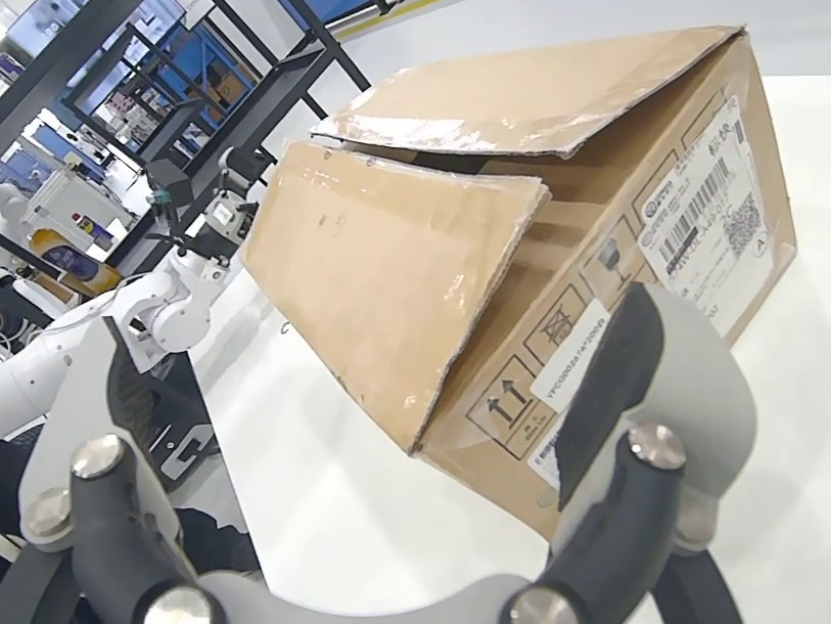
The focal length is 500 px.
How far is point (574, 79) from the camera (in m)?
0.26
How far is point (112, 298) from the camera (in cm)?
65.1
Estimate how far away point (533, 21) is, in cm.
222.4
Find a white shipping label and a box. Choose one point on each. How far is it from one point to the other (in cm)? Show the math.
White shipping label: pixel (557, 385), depth ~ 23.0 cm
Box: pixel (457, 234), depth ~ 22.2 cm
Difference across the image ~ 8.3 cm
Depth difference = 23.0 - 22.2 = 0.8 cm
Distance = sqrt(difference across the image**2 + depth difference**2) = sqrt(8.3**2 + 0.8**2) = 8.3 cm
